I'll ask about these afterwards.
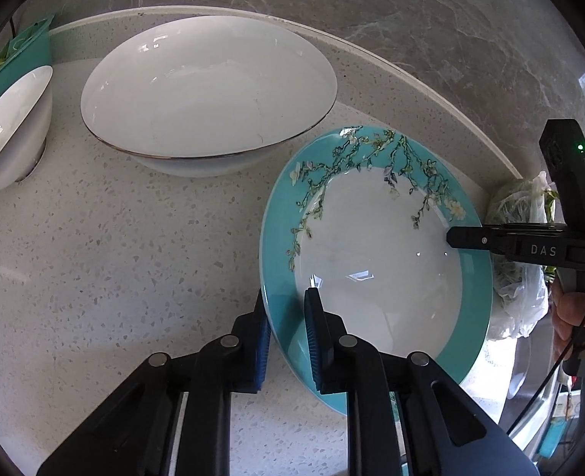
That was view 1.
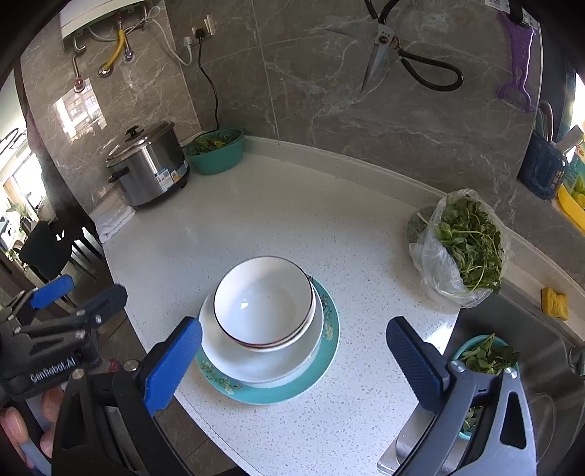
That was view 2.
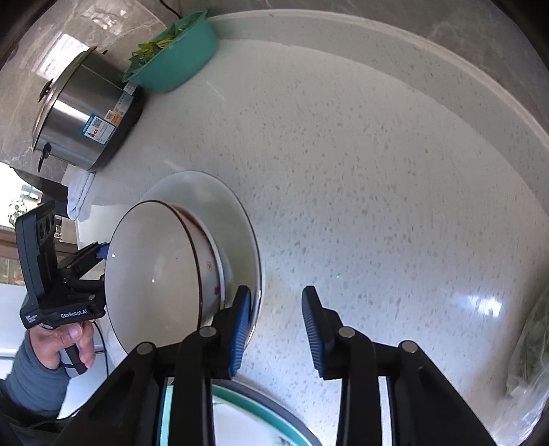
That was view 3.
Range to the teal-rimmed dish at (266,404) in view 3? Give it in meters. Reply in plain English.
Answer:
Along the camera's viewing axis, the teal-rimmed dish at (266,404) in view 3 is 0.119 m out.
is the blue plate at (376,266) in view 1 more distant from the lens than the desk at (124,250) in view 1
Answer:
Yes.
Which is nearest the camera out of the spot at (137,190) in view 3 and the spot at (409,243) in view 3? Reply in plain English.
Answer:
For the spot at (137,190) in view 3 versus the spot at (409,243) in view 3, closer to the camera is the spot at (409,243) in view 3.
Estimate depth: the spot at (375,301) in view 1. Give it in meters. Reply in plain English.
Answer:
Judging by eye, the spot at (375,301) in view 1 is 0.142 m from the camera.
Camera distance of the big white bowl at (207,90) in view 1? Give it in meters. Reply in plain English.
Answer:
The big white bowl at (207,90) in view 1 appears at a camera distance of 0.149 m.
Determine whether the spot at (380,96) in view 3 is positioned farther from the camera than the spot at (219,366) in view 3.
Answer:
Yes.
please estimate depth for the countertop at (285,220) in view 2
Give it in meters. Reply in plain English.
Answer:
From the lens, the countertop at (285,220) in view 2 is about 0.442 m away.
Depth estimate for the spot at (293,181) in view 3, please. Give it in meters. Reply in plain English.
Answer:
The camera sees the spot at (293,181) in view 3 at a depth of 0.169 m.
